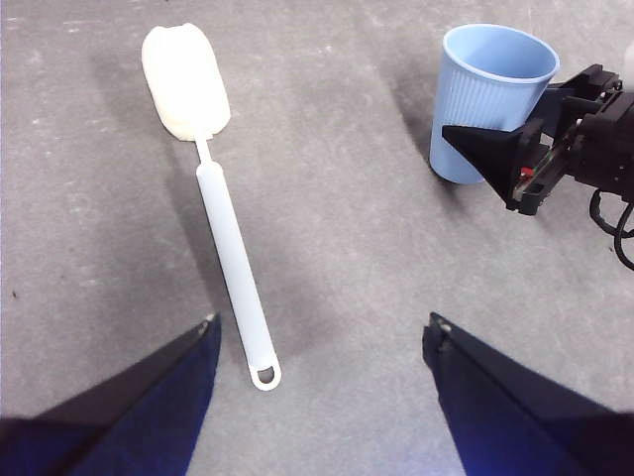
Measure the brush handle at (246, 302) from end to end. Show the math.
True size ≈ 16.6 cm
Endpoints: (208, 161), (270, 389)
Size in the image = √((270 − 208)² + (389 − 161)²) = 236 px
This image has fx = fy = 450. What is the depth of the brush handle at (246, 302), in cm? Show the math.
Depth = focal length × true size ÷ size in the image = 450 × 16.6 ÷ 236 = 31.7 cm
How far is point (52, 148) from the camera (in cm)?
33.3
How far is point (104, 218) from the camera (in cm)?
31.9
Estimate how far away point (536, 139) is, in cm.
30.5
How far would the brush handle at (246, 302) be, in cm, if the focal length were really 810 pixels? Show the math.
Depth = focal length × true size ÷ size in the image = 810 × 16.6 ÷ 236 = 57.0 cm
